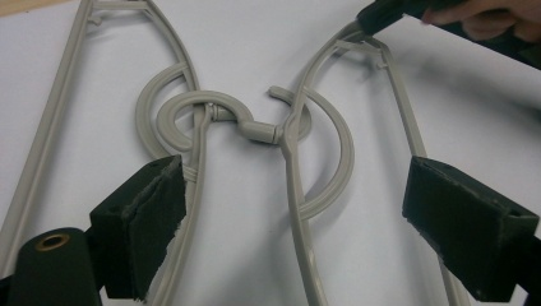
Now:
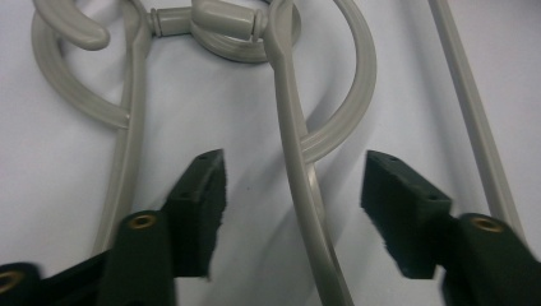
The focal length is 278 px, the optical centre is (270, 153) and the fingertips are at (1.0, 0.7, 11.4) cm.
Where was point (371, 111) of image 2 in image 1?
[349, 186]
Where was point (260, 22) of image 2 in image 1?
[278, 132]
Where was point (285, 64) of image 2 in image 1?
[292, 159]
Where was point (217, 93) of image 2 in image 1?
[251, 164]
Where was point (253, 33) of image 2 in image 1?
[273, 140]
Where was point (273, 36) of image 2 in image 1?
[286, 141]
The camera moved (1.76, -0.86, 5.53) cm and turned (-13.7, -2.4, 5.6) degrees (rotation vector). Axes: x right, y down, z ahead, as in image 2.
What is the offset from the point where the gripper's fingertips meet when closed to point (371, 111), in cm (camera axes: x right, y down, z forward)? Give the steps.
In image 1: (349, 186)
Lens distortion: small
Without the rotation = (349, 186) rotated by (13.7, 2.4, -5.6) degrees = (362, 111)
Disparity in x = 362 - 371 = -9 px, too small to triangulate
Depth by eye ≈ 14.8 cm
Right of the camera = (x - centre x) * depth / focal length = (371 - 270) * 14.8 / 278 = 5.4 cm
Down from the camera = (y - centre y) * depth / focal length = (111 - 153) * 14.8 / 278 = -2.2 cm
Offset = (right, down, depth) - fingertips = (5.4, -2.2, 14.8) - (1.0, 0.7, 11.4) = (4.4, -2.9, 3.4) cm
Would the fingertips close on that exact spot? no
